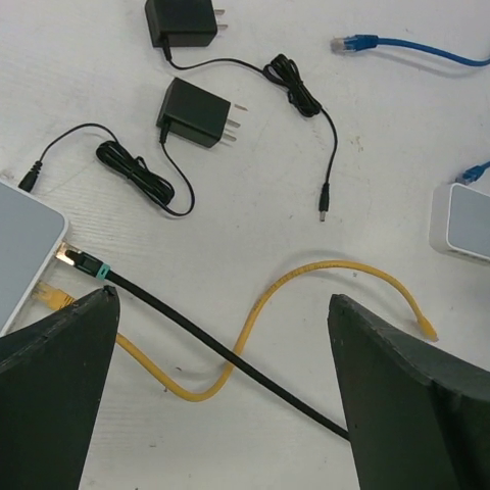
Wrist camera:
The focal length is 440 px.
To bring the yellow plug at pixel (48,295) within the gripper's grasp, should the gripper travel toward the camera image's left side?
yes
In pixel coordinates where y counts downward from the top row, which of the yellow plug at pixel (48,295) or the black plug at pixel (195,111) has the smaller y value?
the black plug
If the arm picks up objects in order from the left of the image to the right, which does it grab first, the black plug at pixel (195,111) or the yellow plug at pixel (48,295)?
the yellow plug
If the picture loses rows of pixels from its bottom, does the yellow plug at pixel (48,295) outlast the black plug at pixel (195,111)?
no
